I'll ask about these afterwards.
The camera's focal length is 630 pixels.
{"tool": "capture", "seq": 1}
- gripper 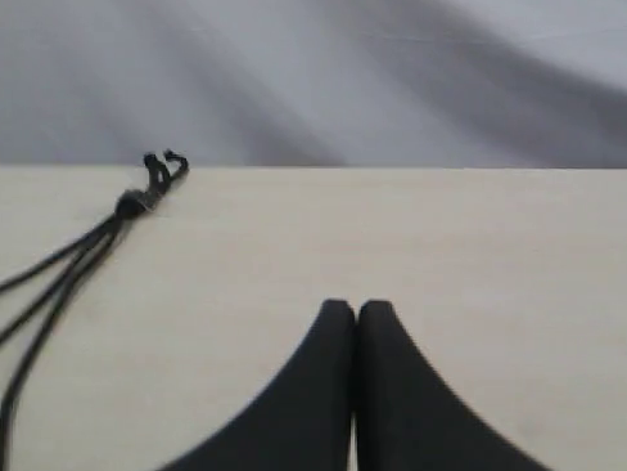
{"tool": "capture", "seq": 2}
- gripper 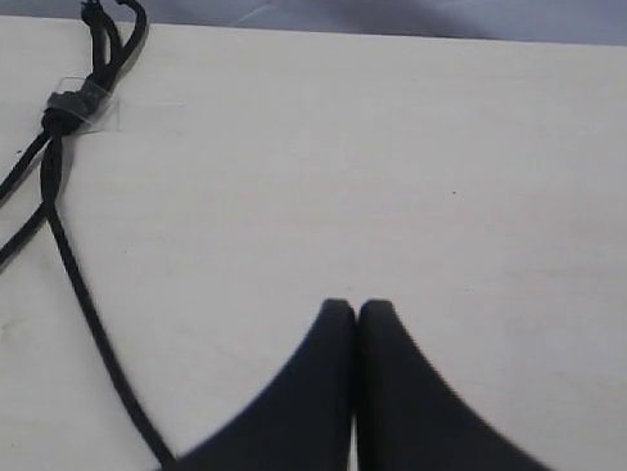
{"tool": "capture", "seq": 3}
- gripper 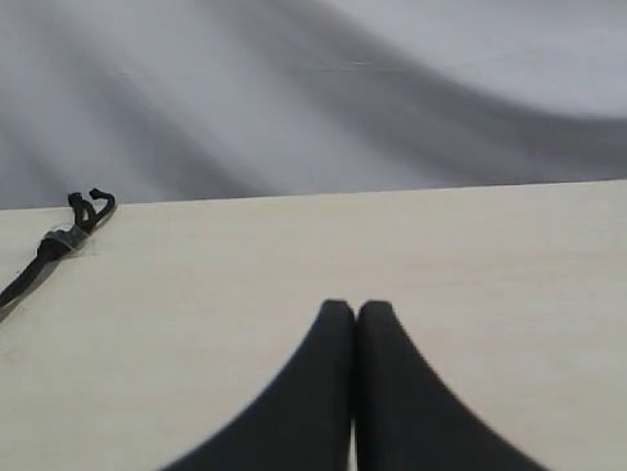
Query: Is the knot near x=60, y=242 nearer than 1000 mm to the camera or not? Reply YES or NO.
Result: YES
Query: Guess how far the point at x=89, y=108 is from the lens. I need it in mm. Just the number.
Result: 986
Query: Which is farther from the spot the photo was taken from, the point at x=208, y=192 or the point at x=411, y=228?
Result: point at x=208, y=192
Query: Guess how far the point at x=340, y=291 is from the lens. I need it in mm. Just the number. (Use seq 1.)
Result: 509
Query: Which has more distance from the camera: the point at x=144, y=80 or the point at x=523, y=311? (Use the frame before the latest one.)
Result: point at x=144, y=80
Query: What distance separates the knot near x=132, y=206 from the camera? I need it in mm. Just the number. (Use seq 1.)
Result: 639
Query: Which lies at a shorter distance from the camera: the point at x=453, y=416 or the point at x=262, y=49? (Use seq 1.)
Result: point at x=453, y=416
